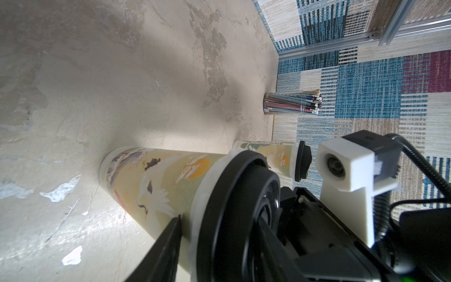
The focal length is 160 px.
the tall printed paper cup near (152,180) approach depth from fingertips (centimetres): 2.3
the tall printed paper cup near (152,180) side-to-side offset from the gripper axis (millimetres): left by 46
